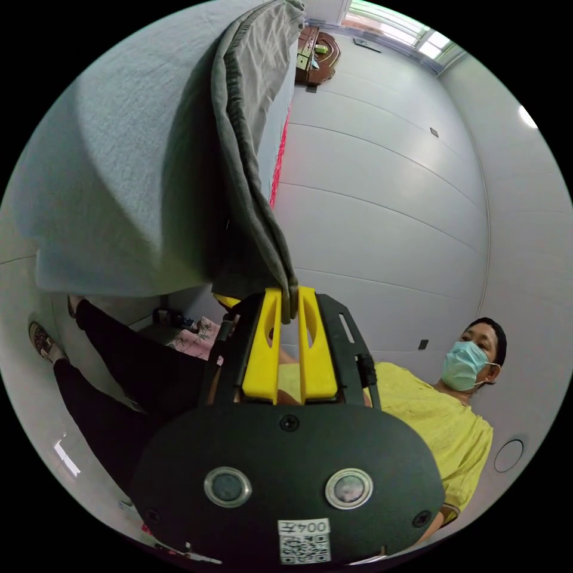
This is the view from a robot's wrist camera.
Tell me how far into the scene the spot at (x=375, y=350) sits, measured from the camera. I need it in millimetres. Roughly 1943 millimetres.
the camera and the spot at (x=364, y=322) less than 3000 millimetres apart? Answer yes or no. Yes.
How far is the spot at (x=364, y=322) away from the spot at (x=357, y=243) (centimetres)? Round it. Roughly 92 centimetres.
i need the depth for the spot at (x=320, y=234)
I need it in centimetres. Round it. Roughly 157 centimetres.
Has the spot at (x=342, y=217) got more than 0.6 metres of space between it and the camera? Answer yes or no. Yes.
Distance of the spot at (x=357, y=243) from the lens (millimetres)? Roughly 1604 millimetres.
